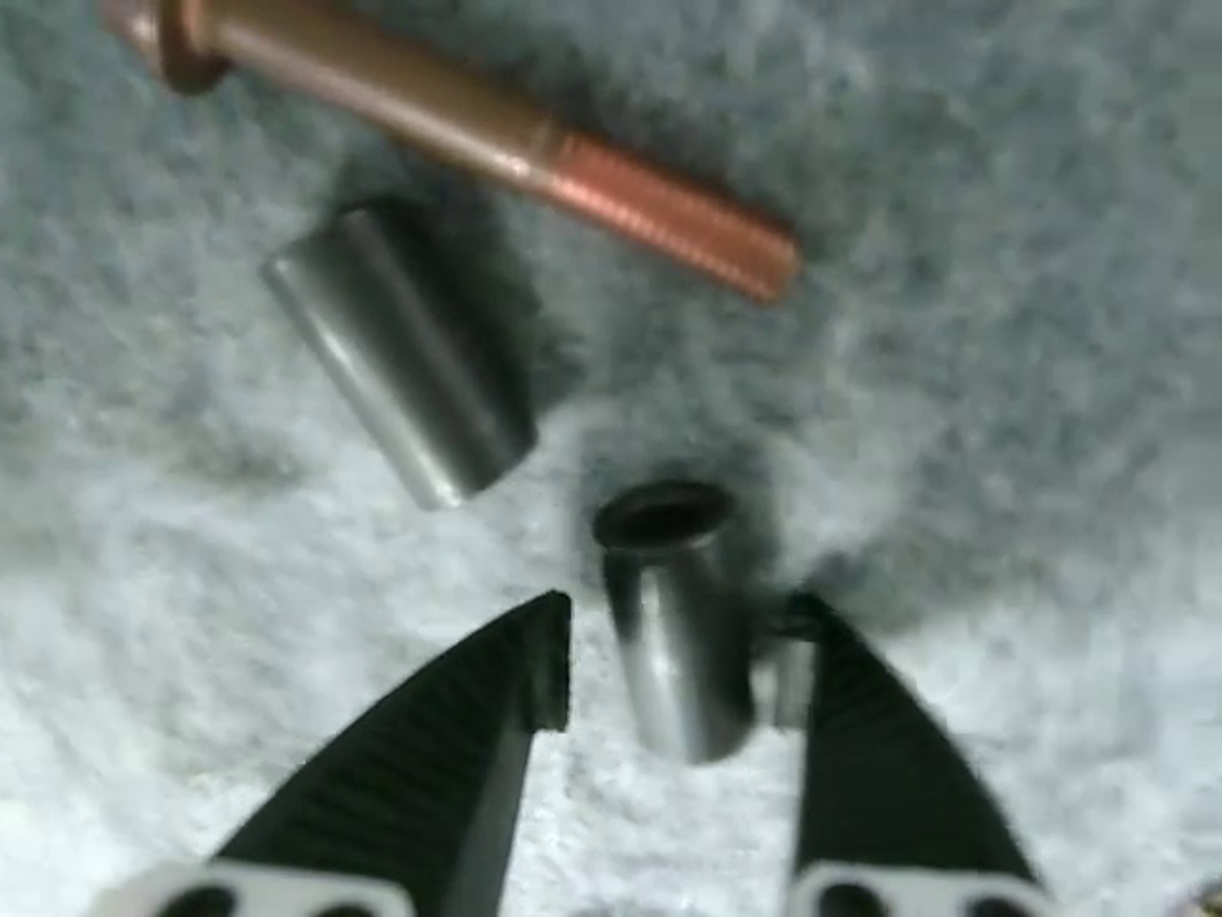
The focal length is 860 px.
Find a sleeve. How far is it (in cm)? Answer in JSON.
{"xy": [671, 581], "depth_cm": 9.1}
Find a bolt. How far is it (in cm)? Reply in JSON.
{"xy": [459, 125], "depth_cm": 7.6}
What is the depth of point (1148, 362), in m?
0.079
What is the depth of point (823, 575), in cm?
9.7
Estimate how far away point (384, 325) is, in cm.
8.1
